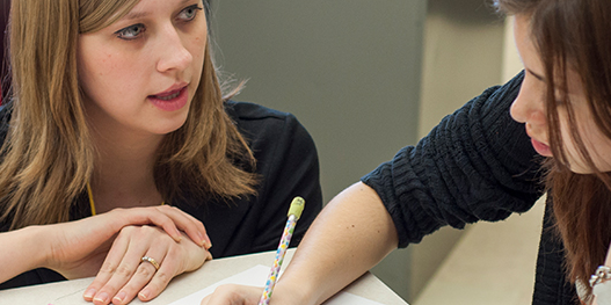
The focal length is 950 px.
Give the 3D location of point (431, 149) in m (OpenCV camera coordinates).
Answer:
(0.17, 0.00, 1.25)

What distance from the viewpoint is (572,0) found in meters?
0.80

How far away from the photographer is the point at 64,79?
1333mm

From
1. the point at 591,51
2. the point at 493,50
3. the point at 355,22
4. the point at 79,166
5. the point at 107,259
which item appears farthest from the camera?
the point at 493,50

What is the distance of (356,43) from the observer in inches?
95.3

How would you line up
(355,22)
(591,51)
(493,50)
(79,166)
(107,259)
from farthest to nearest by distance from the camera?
1. (493,50)
2. (355,22)
3. (79,166)
4. (107,259)
5. (591,51)

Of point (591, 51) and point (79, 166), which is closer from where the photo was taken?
point (591, 51)

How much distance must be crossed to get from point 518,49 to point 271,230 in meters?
0.64

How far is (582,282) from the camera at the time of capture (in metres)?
1.03

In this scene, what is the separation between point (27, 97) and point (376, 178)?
51 cm

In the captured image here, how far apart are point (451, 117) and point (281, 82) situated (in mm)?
1340

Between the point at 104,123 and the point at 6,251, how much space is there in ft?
1.07

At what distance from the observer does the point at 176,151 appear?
1.44 m

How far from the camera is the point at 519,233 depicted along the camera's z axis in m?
3.02

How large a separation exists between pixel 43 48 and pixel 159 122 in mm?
189

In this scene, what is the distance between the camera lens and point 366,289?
115cm

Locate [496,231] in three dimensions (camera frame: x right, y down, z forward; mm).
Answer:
(615, 253, 3043)

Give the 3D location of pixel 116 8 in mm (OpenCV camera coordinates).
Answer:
(-253, -193, 1278)

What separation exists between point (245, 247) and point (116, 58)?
1.12 feet

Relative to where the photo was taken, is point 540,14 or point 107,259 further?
point 107,259

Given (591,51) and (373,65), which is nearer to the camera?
(591,51)

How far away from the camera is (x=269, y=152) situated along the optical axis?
1492 millimetres

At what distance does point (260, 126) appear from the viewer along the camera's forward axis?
152 cm
